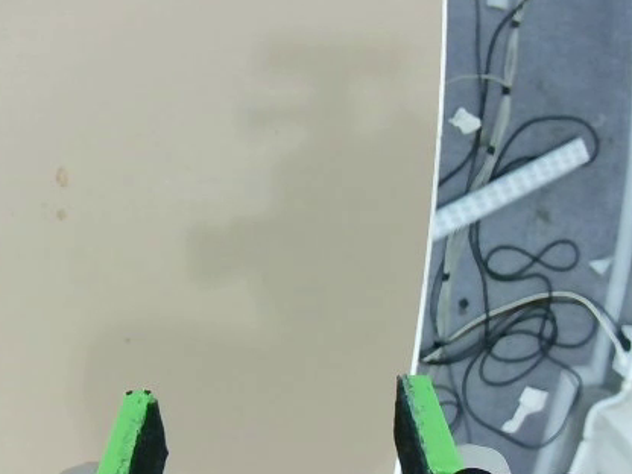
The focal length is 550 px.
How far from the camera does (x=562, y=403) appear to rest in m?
1.456

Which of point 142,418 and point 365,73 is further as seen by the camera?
point 365,73

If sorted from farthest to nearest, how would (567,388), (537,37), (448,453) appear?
(567,388)
(537,37)
(448,453)

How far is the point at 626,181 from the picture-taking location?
4.368 ft

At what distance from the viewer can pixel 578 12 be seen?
4.004 feet

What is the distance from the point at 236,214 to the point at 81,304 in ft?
0.369

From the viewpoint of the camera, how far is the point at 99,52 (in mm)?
288

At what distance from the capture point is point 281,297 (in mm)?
334

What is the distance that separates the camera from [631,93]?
127.8cm

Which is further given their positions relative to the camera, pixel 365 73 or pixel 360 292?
pixel 360 292

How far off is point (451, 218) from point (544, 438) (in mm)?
755

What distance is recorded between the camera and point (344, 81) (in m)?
0.310

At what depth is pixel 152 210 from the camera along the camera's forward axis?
31.2 centimetres

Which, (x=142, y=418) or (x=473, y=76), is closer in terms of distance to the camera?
(x=142, y=418)

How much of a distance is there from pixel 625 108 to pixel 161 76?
53.89 inches

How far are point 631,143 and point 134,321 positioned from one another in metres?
1.408

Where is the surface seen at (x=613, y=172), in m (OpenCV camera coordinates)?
(0.793, -0.183, 1.321)

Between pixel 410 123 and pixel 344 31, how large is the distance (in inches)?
2.63

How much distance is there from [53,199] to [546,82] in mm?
1249

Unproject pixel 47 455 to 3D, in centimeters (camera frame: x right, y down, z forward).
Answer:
(-19.0, 15.4, 33.8)

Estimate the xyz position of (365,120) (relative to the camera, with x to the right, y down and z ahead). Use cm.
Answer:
(2.9, -6.8, 31.7)

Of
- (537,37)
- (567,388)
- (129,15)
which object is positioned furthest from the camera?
(567,388)

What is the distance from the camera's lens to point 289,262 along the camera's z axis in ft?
1.082
